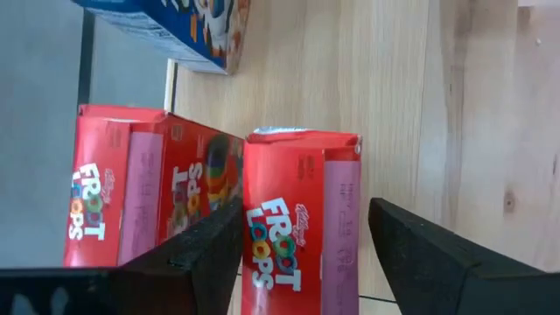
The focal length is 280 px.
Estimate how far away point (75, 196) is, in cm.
10.7
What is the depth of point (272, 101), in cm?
22.1
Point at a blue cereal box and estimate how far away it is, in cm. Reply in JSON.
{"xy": [193, 29], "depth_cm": 16.7}
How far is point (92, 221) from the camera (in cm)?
10.5
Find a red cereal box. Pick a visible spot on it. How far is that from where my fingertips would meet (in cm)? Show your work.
Where the fingertips would meet: pixel (308, 209), depth: about 11.0 cm
Red cereal box: pixel (302, 165), depth: about 8.8 cm
Forward = object depth - fingertip depth = 8.8 - 11.0 = -2.2 cm
Right of the fingertips: about -0.4 cm
Down from the fingertips: about -1.7 cm
Straight-line distance = sqrt(forward^2 + right^2 + down^2) = sqrt((-2.2)^2 + (-0.4)^2 + (-1.7)^2) = 2.8 cm
